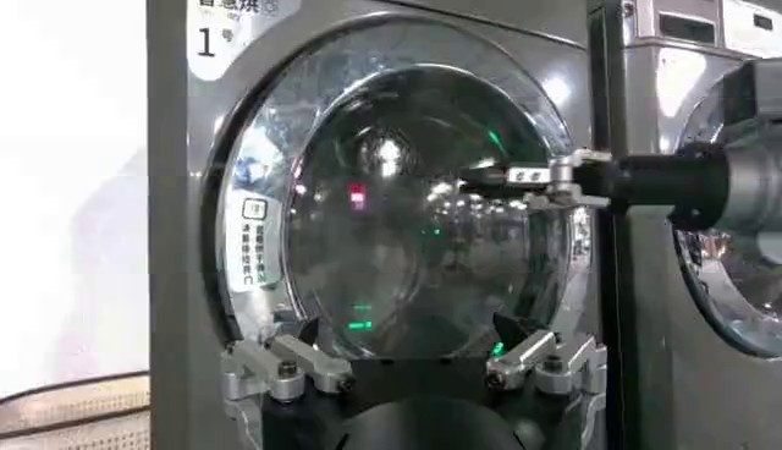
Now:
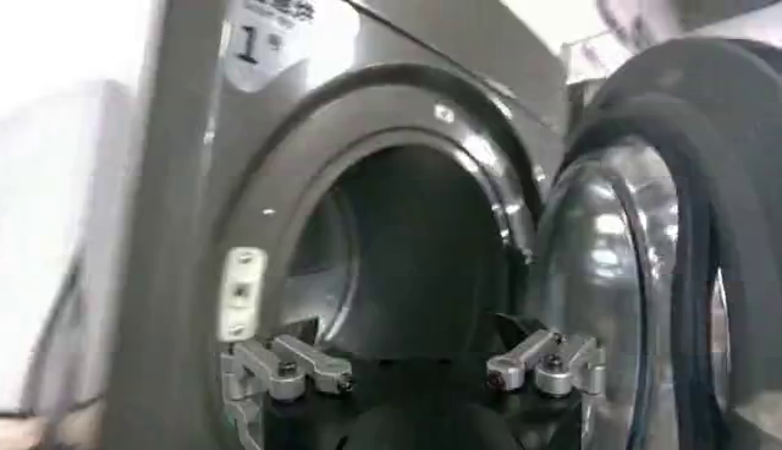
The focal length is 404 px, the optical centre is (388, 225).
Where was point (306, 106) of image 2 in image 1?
[268, 77]
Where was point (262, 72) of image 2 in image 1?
[222, 61]
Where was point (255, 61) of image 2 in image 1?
[214, 54]
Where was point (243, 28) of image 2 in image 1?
[200, 31]
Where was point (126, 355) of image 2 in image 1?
[158, 288]
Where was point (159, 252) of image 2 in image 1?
[168, 212]
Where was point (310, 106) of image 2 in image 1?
[274, 75]
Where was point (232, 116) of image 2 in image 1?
[204, 101]
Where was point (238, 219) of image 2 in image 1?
[224, 181]
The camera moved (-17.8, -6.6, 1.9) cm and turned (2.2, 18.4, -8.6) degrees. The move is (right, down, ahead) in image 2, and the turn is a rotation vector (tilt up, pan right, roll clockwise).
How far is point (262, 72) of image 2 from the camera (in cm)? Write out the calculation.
Match in image 1: (222, 61)
Lens distortion: small
With the camera's turn undone = (222, 61) rotated by (-2.2, -18.4, 8.6) degrees = (79, 10)
Parallax in x = 79 − 262 = -183 px
Pixels from centre = 79 − 388 = -309 px
Depth = (focal length × move right − pixels from centre × move ahead) / parallax = (404 × (-17.8) − (-309) × 1.9) / (-183) = (-7191.2 − (-587.1)) / (-183) = -6604.1 / (-183) = 36.1 cm
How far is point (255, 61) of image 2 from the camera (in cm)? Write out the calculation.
Match in image 1: (214, 54)
Lens distortion: small
With the camera's turn undone = (214, 54) rotated by (-2.2, -18.4, 8.6) degrees = (70, -1)
Parallax in x = 70 − 255 = -185 px
Pixels from centre = 70 − 388 = -318 px
Depth = (focal length × move right − pixels from centre × move ahead) / parallax = (404 × (-17.8) − (-318) × 1.9) / (-185) = (-7191.2 − (-604.2)) / (-185) = -6587 / (-185) = 35.6 cm
